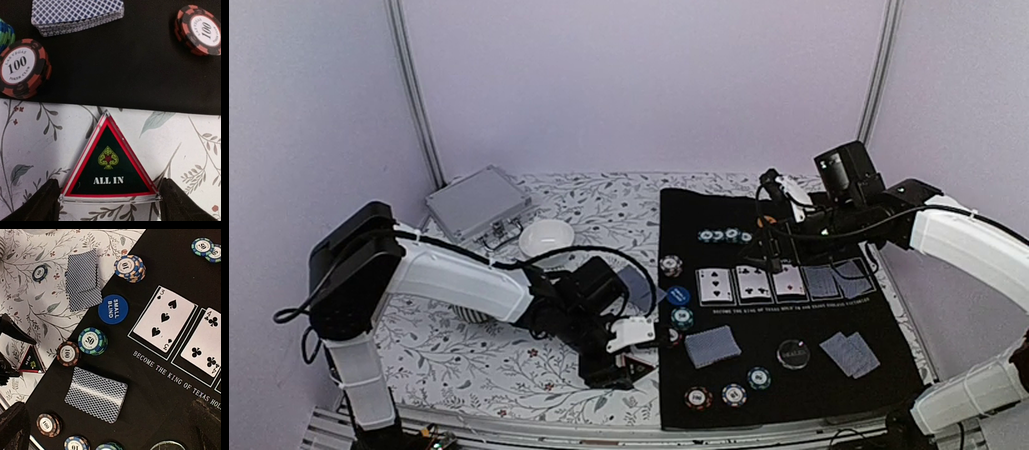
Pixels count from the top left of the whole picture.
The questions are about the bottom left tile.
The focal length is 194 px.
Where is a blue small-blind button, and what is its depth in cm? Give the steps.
Position in the image: (113, 308)
Edges: (98, 309), (128, 309)
Size in the image = 128 - 98 = 30 px
Physical size: about 4.9 cm
Distance from the camera = focal length * physical size / size in the image = 194 * 4.9 / 30 = 31.7 cm
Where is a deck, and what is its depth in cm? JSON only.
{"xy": [96, 394], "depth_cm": 27.1}
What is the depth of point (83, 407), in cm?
26.7
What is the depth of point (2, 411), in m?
0.330
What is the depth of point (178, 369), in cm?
25.5
